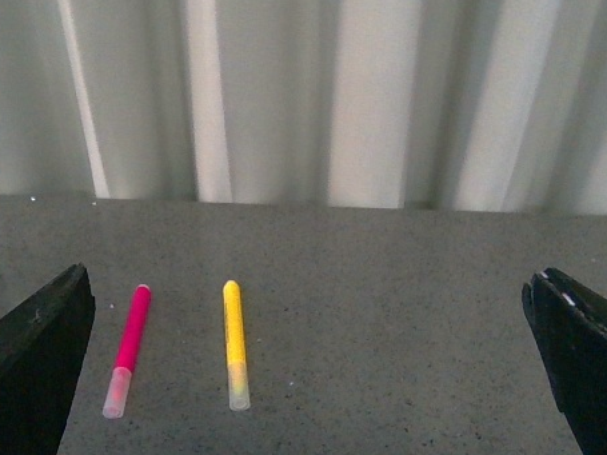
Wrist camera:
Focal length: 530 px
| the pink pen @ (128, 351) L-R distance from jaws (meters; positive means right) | -0.116 |
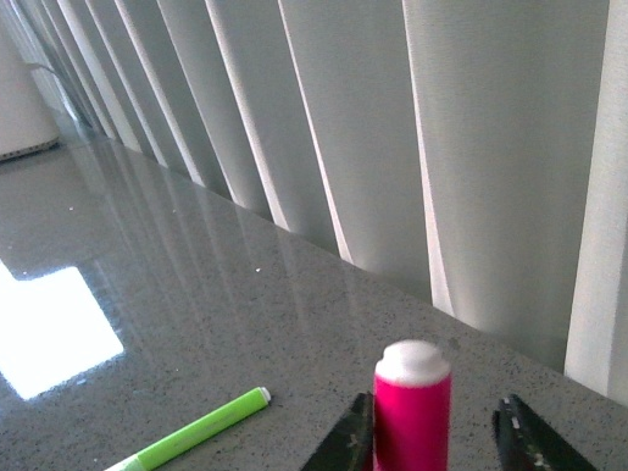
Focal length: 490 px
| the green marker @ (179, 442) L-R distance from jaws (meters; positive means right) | -0.157 |
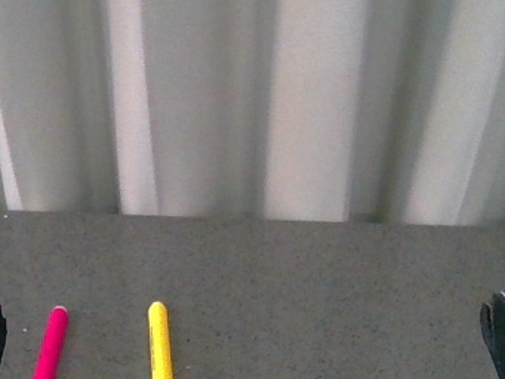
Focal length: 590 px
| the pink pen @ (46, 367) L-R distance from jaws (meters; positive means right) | -0.117 |
